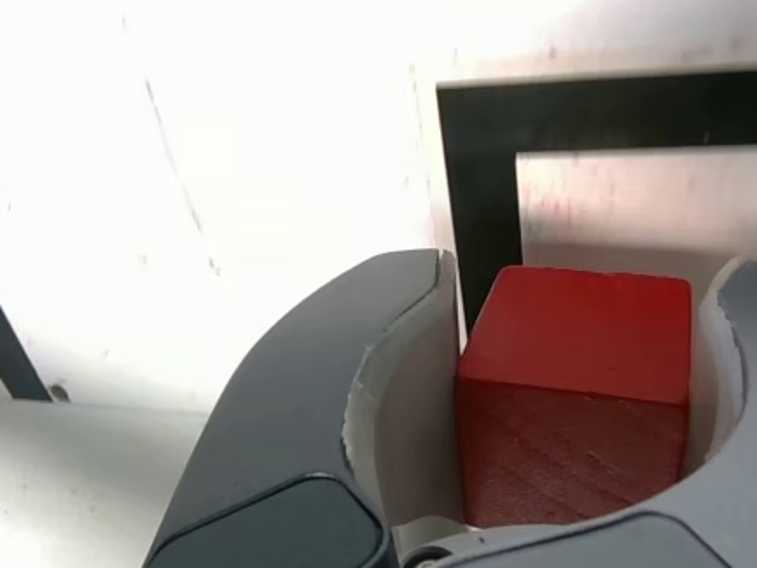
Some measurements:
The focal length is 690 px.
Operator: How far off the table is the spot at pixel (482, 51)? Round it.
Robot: 0 centimeters
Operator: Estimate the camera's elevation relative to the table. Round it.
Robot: 16 centimeters
